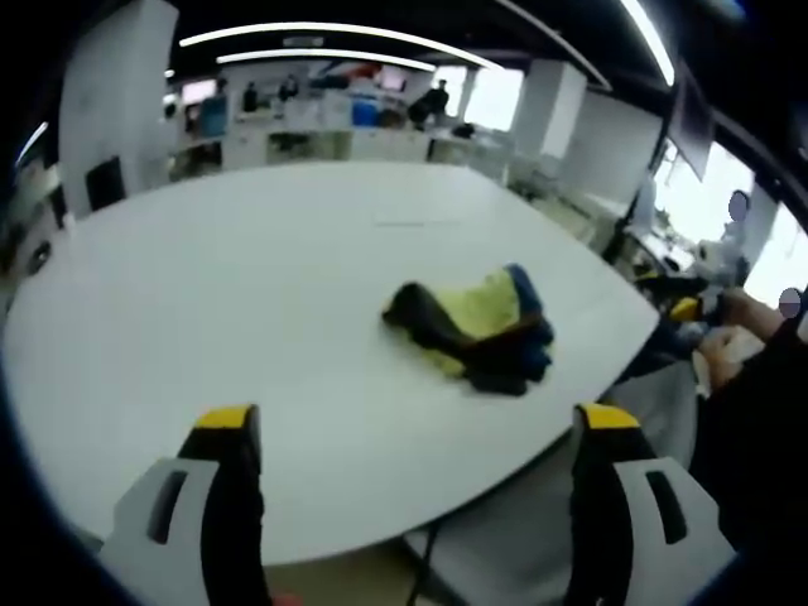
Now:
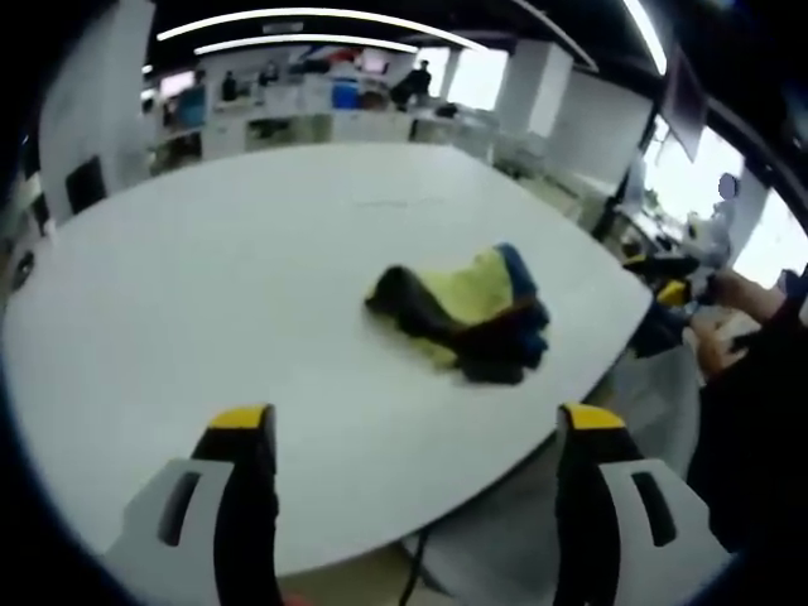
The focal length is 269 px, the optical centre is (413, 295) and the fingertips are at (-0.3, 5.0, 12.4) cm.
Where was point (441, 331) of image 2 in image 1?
[451, 344]
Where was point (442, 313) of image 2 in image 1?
[453, 328]
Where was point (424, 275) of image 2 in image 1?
[438, 292]
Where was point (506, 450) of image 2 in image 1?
[509, 455]
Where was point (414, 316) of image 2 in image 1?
[427, 329]
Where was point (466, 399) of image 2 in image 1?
[472, 408]
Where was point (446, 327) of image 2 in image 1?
[456, 340]
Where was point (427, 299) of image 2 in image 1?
[439, 314]
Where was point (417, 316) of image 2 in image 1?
[429, 329]
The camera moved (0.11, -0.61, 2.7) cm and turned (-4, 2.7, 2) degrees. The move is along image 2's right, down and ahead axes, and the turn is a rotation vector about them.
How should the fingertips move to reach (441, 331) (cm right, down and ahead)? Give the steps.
Match in image 1: (451, 344)
Lens distortion: small
Corrected for the turn = (451, 344) rotated by (4, -2.7, -2) degrees = (439, 323)
Shift in y = 323 - 331 = -8 px, too small to triangulate
Estimated depth: about 31.9 cm
Right of the camera = (x - centre x) * depth / focal length = (441 - 413) * 31.9 / 269 = 3.3 cm
Down from the camera = (y - centre y) * depth / focal length = (331 - 295) * 31.9 / 269 = 4.3 cm
From the fingertips = (right, down, depth) - fingertips = (3.3, 4.3, 31.9) - (-0.3, 5.0, 12.4) = (3.6, -0.7, 19.5) cm
Would the fingertips close on that exact spot? no
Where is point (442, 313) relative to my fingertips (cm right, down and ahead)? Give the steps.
Match in image 1: (453, 328)
Lens distortion: small
Corrected for the turn = (453, 328) rotated by (4, -2.7, -2) degrees = (441, 308)
Shift in y = 308 - 313 = -5 px, too small to triangulate
Estimated depth: about 33.7 cm
Right of the camera = (x - centre x) * depth / focal length = (442 - 413) * 33.7 / 269 = 3.6 cm
Down from the camera = (y - centre y) * depth / focal length = (313 - 295) * 33.7 / 269 = 2.3 cm
From the fingertips = (right, down, depth) - fingertips = (3.6, 2.3, 33.7) - (-0.3, 5.0, 12.4) = (3.9, -2.7, 21.3) cm
Would the fingertips close on that exact spot? no
